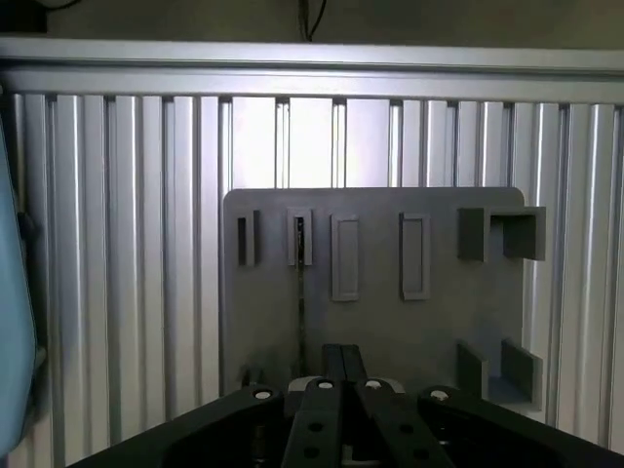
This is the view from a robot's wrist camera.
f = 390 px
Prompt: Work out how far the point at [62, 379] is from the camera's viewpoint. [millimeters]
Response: 269 mm

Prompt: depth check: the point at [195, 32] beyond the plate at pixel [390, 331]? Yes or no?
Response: yes

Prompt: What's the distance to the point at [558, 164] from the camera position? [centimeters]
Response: 27.5 cm

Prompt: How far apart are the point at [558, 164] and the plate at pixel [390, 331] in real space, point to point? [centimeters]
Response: 17.1 cm

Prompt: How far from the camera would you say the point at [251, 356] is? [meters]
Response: 0.265 m

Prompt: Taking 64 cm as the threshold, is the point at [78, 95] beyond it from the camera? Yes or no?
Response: no

